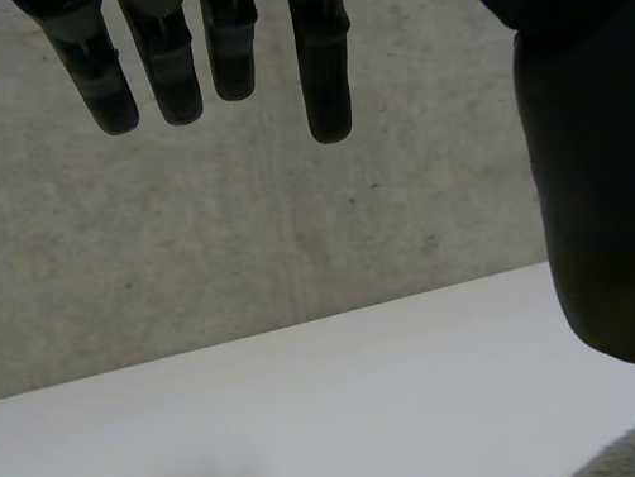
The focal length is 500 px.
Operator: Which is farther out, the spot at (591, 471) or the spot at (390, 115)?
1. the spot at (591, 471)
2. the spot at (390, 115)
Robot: 2. the spot at (390, 115)
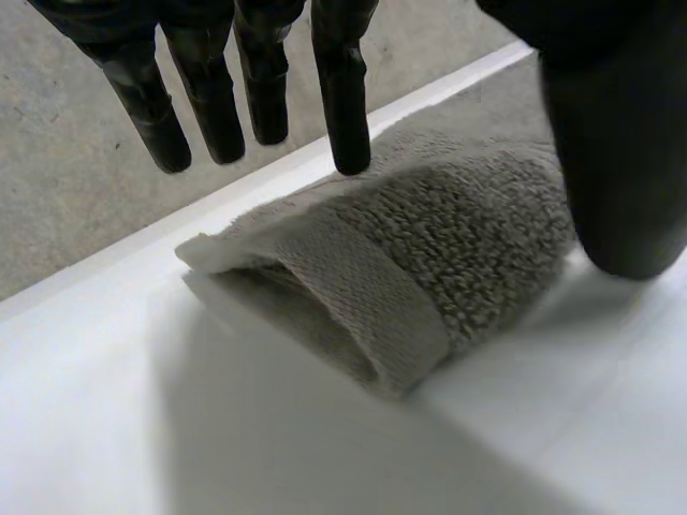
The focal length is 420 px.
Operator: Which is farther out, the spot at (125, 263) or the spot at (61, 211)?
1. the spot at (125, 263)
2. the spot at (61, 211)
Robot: 2. the spot at (61, 211)
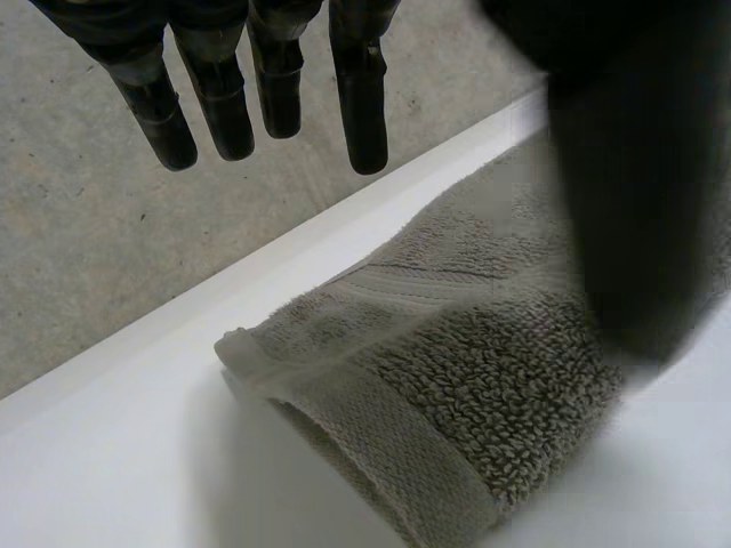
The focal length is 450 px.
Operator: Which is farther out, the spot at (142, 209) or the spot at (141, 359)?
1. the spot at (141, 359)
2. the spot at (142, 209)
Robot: 2. the spot at (142, 209)
